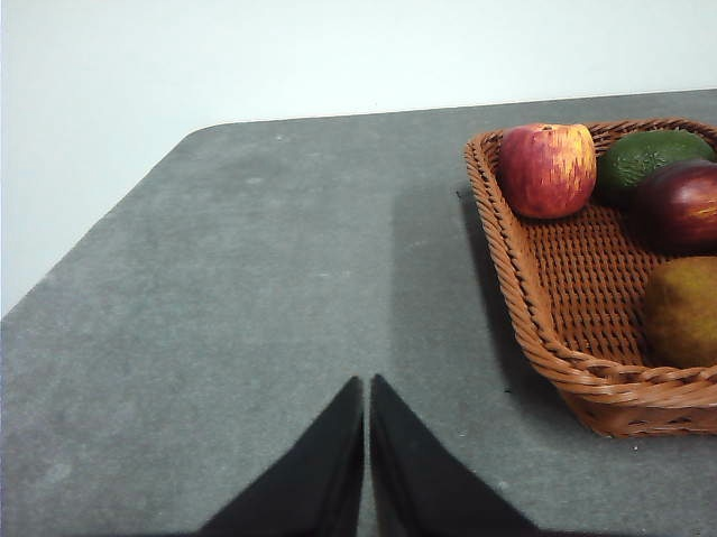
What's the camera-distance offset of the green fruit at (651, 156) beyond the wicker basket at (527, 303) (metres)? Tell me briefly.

The green fruit at (651, 156) is 0.127 metres farther back.

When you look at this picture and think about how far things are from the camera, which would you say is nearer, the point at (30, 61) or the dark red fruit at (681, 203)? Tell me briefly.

Going with the dark red fruit at (681, 203).

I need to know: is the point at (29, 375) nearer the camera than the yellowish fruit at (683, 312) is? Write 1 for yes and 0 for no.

0

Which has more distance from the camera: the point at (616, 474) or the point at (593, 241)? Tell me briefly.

The point at (593, 241) is further.

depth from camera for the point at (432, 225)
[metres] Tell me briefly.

Estimated at 0.425 metres.

